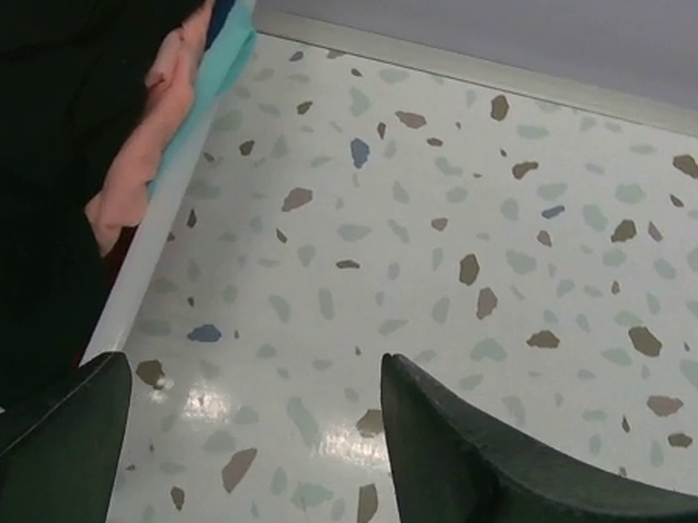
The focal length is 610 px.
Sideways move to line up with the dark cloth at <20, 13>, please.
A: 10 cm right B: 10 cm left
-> B
